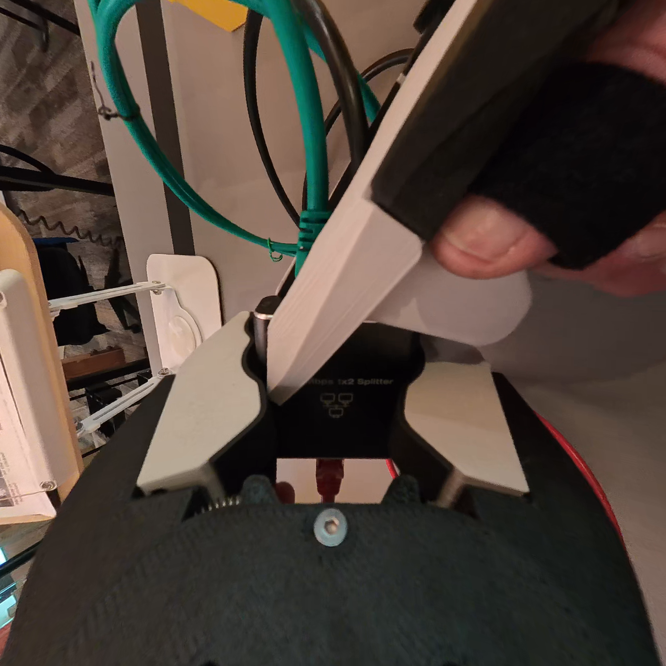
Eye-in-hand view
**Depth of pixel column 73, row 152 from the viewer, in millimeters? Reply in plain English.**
The range from the camera to pixel column 73, row 152 is 2017 millimeters.

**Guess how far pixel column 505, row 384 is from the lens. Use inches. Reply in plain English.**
The camera sees pixel column 505, row 384 at a depth of 3.3 inches.

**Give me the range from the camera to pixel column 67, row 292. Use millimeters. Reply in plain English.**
From the viewpoint of this photo, pixel column 67, row 292 is 1435 millimeters away.

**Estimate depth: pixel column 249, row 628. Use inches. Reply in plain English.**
Pixel column 249, row 628 is at a depth of 1.5 inches.

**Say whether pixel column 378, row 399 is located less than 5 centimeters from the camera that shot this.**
Nope.

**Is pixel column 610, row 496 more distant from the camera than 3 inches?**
Yep.

